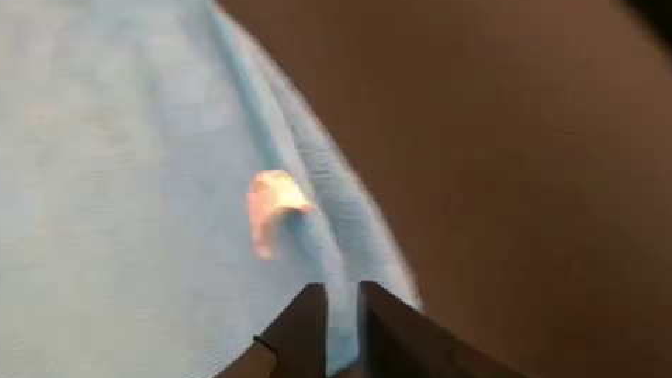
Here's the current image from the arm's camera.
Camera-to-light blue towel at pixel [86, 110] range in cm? 21.9cm
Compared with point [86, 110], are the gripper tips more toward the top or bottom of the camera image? bottom
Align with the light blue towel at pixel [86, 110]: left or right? left
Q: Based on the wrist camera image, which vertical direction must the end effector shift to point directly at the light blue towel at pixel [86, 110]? up
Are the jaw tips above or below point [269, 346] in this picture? above
